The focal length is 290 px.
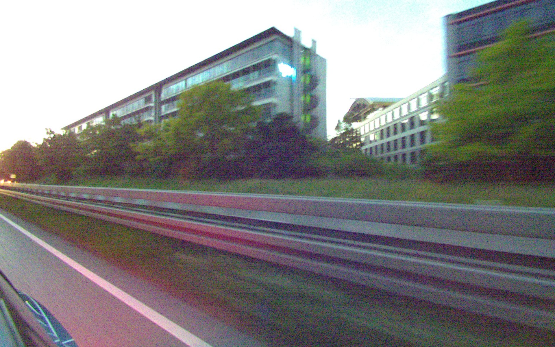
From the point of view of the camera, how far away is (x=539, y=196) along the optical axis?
1105 centimetres

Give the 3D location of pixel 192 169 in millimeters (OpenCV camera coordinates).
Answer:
(-11121, -373, 39541)

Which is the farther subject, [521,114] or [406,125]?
[406,125]

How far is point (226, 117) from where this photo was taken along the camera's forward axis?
32.5 metres

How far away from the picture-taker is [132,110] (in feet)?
261

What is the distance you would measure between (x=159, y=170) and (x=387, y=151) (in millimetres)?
50416

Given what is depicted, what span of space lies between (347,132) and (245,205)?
56362mm

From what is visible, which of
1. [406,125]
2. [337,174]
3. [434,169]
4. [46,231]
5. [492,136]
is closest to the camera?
[46,231]

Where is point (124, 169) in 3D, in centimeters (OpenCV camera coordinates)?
(-2982, -52, 5782)

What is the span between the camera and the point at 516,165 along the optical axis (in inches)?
741

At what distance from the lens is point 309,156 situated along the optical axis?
3522 cm

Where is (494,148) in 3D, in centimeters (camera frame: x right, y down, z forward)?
(1130, -117, 1471)

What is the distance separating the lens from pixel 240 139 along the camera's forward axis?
107 ft

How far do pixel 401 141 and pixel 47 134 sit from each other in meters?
73.7

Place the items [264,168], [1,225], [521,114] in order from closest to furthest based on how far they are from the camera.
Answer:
[1,225]
[521,114]
[264,168]

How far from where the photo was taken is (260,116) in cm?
3500

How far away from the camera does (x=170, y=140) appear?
35.7 meters

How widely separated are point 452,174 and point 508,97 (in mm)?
6774

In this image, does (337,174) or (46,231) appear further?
(337,174)

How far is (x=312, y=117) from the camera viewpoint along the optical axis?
51372 millimetres

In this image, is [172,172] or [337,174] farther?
[172,172]

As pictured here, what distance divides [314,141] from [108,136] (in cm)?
4129

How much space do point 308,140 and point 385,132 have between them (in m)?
44.8
